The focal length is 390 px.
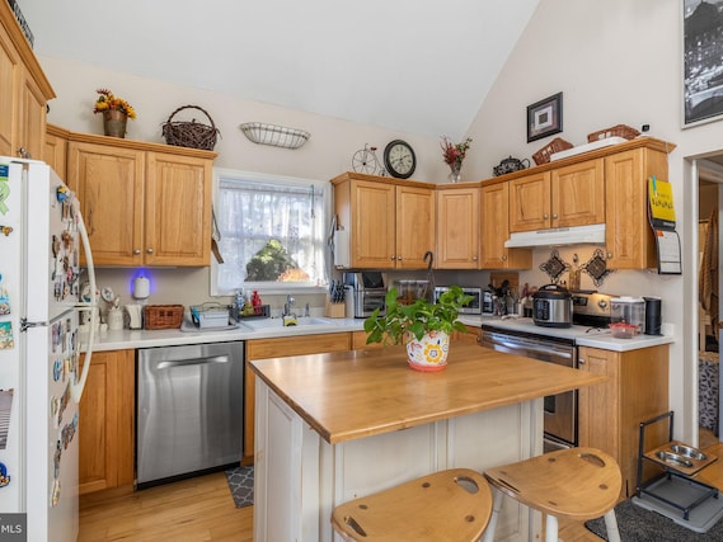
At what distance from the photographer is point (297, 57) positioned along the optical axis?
3.21 metres

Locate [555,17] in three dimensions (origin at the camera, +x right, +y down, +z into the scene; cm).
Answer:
(168, -221, 347)

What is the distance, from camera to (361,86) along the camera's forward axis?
11.8 feet

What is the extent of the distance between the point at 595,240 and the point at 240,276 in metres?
2.72

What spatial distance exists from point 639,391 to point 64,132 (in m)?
3.87

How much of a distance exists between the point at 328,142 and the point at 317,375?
2.75 metres

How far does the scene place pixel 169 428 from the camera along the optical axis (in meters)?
2.34

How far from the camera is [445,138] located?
432 cm

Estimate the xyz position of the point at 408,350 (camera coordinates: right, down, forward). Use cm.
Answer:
(19, 33, 161)

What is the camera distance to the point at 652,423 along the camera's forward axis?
8.30 feet

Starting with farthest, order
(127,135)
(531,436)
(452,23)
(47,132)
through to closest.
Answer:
(452,23) > (127,135) > (47,132) > (531,436)

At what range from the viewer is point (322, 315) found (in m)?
3.54

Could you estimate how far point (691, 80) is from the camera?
2634 millimetres

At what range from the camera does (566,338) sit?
266 centimetres

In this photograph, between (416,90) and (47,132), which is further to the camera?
(416,90)

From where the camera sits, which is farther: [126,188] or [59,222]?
[126,188]

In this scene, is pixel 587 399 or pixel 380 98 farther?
pixel 380 98

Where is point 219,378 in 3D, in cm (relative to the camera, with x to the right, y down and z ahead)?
(-92, 70, 248)

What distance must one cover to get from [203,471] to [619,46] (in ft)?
13.9

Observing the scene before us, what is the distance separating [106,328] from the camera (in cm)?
259

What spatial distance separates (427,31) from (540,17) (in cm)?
108

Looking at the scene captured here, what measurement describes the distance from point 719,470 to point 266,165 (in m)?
4.01

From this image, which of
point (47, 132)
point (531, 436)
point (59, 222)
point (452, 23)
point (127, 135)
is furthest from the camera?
point (452, 23)
